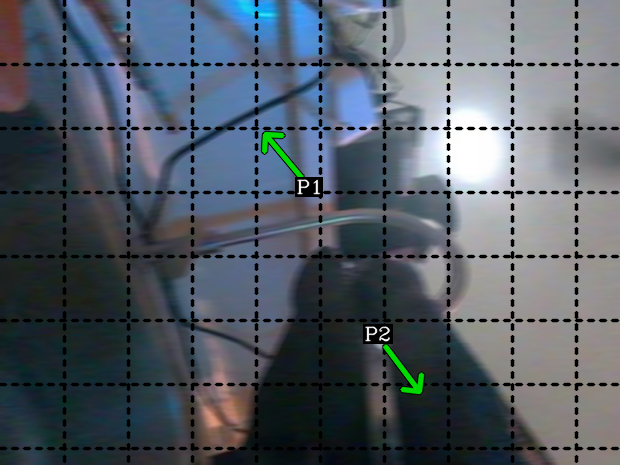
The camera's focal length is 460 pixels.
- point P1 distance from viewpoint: 49 cm
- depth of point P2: 6 cm
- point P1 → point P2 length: 45 cm
